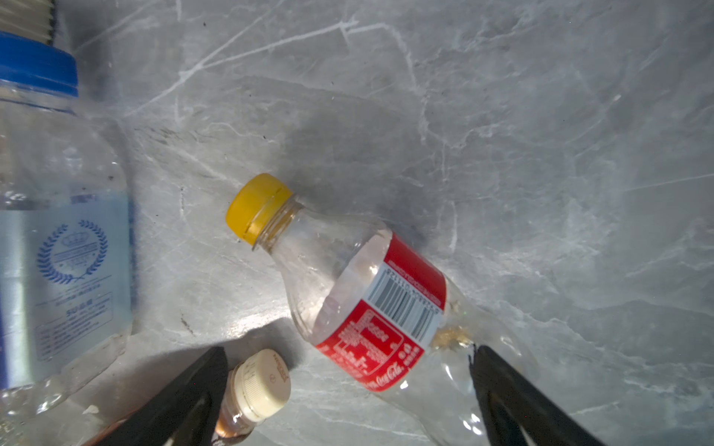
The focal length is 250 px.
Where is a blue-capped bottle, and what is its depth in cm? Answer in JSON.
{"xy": [65, 262], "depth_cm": 12.2}
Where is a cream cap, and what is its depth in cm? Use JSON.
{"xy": [261, 377], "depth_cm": 14.1}
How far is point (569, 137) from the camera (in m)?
0.133
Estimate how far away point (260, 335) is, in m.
0.165
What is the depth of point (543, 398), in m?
0.067
